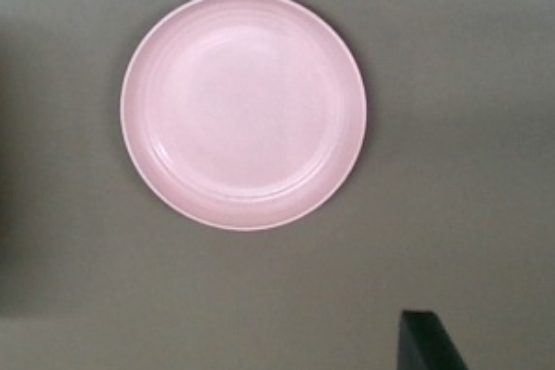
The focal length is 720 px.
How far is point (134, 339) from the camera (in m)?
0.646
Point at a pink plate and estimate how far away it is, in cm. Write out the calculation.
Position in the image: (245, 110)
Edges: (121, 111), (367, 111)
Span in the image = 367 - 121 = 246 px
Real span ~ 20.1 cm
Distance from the camera = focal length * real span / span in the image = 720 * 20.1 / 246 = 58.8 cm
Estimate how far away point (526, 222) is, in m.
0.599
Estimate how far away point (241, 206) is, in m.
0.605
